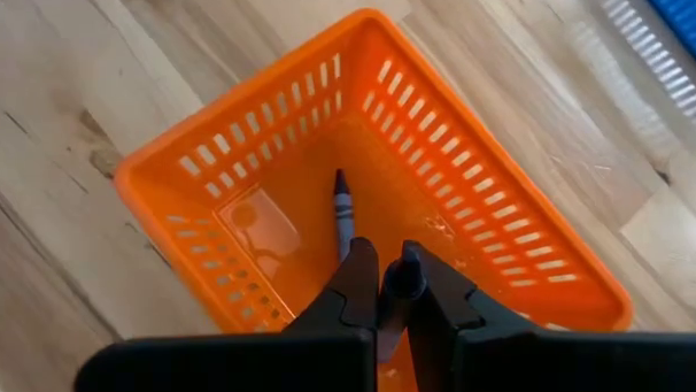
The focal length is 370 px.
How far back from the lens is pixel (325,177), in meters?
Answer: 0.184
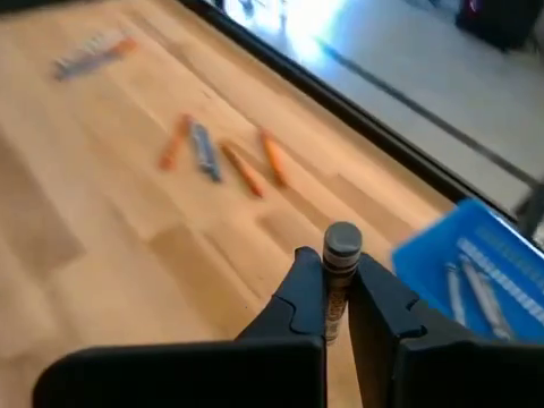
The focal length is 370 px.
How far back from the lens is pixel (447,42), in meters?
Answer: 2.469
